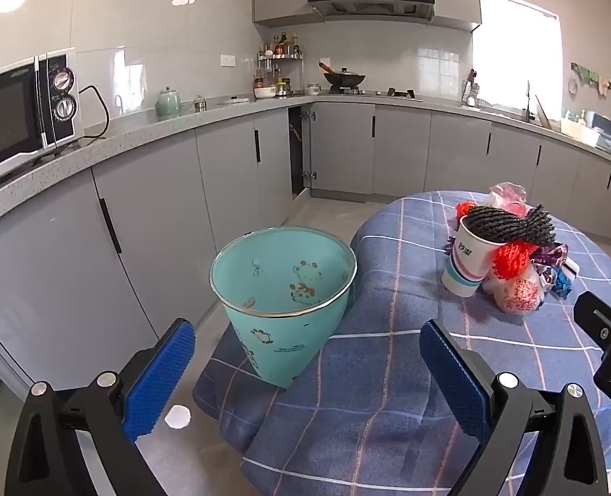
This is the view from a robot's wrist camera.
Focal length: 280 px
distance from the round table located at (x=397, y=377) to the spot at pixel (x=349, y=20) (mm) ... 2553
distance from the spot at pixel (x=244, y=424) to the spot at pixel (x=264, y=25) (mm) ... 2653
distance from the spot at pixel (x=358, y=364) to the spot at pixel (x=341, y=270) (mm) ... 198
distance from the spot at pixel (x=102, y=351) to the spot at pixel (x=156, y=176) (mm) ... 495
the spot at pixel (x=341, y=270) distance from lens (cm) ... 47.0
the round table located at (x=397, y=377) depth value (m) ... 0.258
